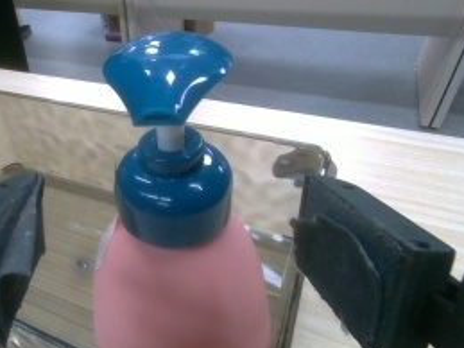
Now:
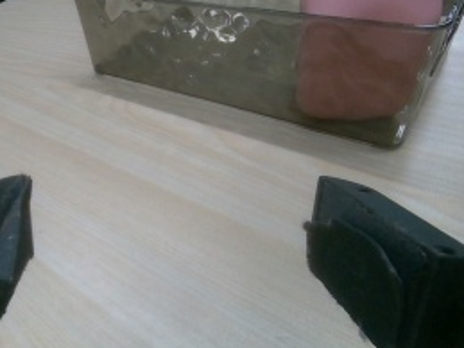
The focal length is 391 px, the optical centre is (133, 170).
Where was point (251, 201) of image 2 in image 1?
out of view
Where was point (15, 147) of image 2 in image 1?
out of view
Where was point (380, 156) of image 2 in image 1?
out of view
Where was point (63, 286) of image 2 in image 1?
out of view
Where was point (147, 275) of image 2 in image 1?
out of view
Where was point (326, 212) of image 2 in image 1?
on the gripper
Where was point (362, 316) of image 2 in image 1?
on the gripper
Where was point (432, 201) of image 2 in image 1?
out of view
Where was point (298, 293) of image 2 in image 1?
out of view
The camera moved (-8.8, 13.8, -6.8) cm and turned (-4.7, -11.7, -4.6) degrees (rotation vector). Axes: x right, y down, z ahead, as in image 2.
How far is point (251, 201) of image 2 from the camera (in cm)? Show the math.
Match in image 1: out of view, so can't triangulate
Estimated depth ~ 22.5 cm
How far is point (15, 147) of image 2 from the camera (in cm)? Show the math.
Match in image 1: out of view, so can't triangulate
Estimated depth ~ 30.4 cm
